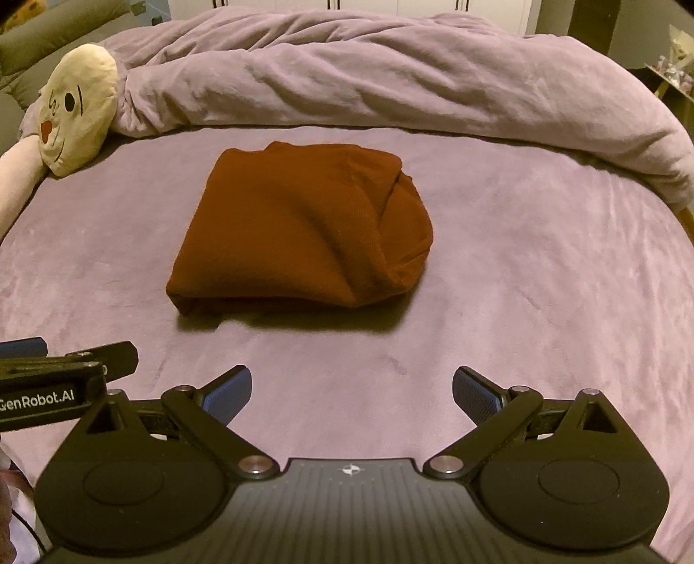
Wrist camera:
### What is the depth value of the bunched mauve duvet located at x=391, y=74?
42.9 cm

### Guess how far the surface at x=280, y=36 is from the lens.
51.3 cm

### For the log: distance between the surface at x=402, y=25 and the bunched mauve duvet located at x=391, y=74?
16.0 cm

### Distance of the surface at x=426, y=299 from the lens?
29.0 cm

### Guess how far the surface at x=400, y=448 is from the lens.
21.5 cm

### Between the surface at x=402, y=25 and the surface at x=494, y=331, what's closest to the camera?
the surface at x=494, y=331

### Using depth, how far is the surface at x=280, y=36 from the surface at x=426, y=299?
62.8 cm

